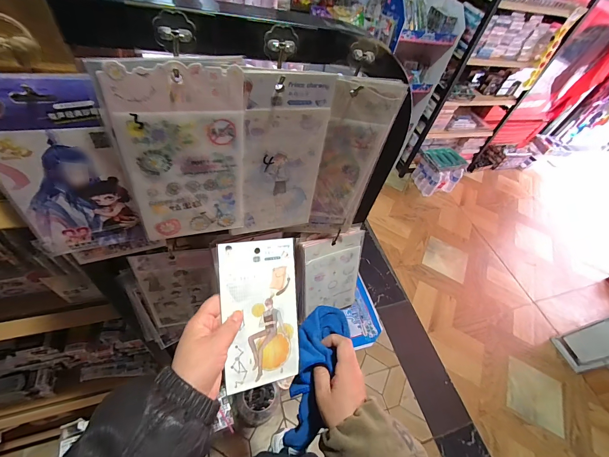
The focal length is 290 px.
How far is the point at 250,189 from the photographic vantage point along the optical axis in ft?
1.04

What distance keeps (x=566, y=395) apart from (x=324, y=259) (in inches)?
61.71

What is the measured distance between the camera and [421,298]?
5.121 feet

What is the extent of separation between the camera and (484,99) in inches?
73.22

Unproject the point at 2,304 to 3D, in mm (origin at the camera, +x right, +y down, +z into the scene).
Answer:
(-472, 118, 454)

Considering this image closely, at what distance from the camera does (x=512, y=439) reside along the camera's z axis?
1208 millimetres

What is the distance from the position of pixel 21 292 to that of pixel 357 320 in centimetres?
125.9

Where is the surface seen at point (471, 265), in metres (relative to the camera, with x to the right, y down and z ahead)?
(1.002, 0.224, 1.738)

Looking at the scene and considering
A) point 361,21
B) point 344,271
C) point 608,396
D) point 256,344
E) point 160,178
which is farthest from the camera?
point 361,21

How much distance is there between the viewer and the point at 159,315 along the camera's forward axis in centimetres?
46.9

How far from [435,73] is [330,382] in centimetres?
181.0

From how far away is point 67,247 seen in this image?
11.46 inches

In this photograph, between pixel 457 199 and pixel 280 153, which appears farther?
pixel 457 199

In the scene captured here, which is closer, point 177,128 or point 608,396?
point 177,128

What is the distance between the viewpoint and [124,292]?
41.6 cm

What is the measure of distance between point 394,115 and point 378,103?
24 millimetres

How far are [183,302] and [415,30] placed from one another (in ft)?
5.44

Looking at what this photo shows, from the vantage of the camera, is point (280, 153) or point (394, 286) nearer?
point (280, 153)

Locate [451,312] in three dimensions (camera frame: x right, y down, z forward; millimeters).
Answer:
(775, 444, 1534)

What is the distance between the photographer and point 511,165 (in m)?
2.31

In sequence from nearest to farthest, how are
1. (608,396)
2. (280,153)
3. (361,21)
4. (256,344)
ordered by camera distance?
1. (280,153)
2. (256,344)
3. (608,396)
4. (361,21)

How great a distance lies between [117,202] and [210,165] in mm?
96

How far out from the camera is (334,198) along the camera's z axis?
0.38 m
